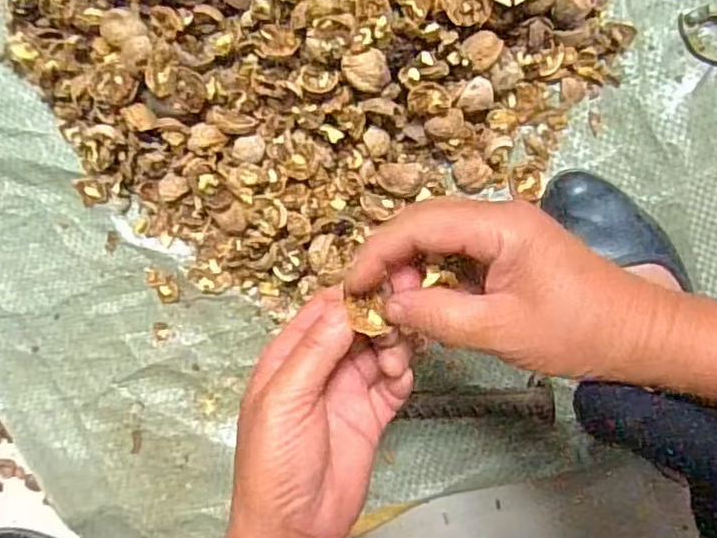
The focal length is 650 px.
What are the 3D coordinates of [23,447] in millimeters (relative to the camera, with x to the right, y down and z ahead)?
(-276, 143, 569)

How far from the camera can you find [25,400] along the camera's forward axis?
1.855 ft

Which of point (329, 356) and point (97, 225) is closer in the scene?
point (329, 356)

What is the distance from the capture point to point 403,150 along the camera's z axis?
48.3 centimetres

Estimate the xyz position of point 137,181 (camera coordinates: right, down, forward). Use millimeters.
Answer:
(-171, -70, 506)

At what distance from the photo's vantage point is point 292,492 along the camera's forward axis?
287 millimetres

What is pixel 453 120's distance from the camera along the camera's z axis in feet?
1.492

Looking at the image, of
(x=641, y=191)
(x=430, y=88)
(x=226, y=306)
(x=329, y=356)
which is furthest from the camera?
(x=226, y=306)

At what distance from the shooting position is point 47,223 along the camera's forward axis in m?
0.541

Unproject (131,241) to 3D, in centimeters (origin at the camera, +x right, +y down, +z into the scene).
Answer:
(-18.1, -2.4, 52.9)

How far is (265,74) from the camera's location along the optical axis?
46.8 cm

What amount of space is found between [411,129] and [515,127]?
0.078 metres

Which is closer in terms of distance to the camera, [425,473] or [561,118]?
[561,118]

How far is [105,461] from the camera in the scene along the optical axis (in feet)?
1.866

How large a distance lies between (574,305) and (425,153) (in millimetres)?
255

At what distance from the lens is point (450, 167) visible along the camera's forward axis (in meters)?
0.488

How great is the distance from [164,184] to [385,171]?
0.173m

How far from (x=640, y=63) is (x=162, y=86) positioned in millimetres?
348

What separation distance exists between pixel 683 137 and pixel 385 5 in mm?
238

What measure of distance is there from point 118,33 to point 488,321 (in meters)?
0.359

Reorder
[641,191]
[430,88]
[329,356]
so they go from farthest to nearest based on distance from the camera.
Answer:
[641,191], [430,88], [329,356]

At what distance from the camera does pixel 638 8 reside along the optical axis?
1.493 ft

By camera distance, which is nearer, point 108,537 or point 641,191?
point 641,191
